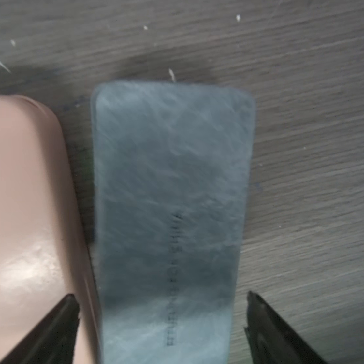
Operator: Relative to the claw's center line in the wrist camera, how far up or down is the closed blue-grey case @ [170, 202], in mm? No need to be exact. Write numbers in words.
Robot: up by forty-one millimetres
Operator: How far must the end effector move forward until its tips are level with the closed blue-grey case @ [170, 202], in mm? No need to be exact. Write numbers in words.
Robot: eleven millimetres
